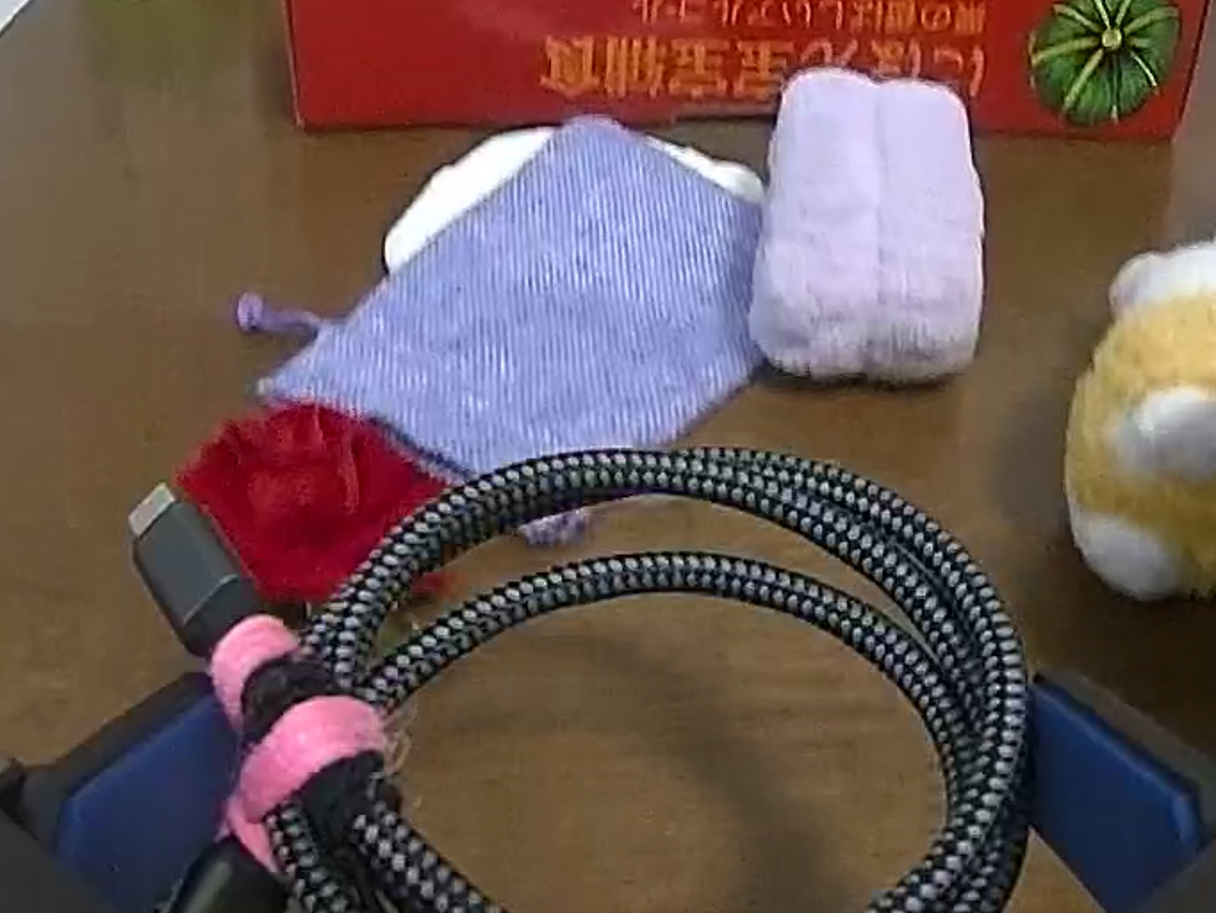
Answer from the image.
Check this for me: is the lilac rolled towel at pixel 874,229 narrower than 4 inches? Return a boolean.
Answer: true
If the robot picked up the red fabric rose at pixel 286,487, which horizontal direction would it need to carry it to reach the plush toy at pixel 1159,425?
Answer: right
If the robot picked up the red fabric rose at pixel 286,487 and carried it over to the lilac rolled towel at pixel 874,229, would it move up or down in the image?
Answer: up
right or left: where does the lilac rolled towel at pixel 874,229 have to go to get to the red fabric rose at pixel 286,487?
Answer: left
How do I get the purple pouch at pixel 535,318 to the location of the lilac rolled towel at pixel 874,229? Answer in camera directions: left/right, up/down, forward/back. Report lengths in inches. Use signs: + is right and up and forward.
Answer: 3.2, 0.8, -1.1
